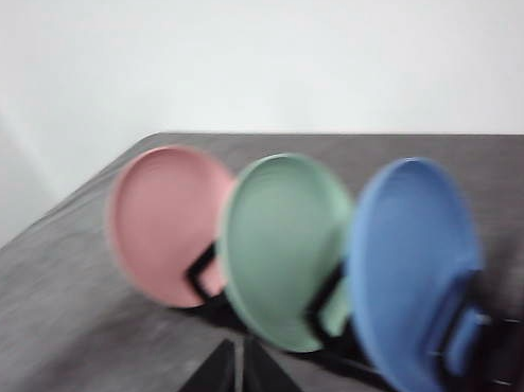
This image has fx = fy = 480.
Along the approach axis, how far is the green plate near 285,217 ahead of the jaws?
36.3 cm

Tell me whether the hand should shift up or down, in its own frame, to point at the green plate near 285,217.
down

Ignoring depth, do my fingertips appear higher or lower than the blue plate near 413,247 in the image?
lower

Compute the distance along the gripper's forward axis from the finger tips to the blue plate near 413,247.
29.4 cm

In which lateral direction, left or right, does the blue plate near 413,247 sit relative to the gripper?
right

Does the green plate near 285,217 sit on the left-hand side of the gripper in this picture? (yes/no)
no

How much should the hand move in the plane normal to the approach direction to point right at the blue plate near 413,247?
15.8 cm to the right and 8.9 cm down

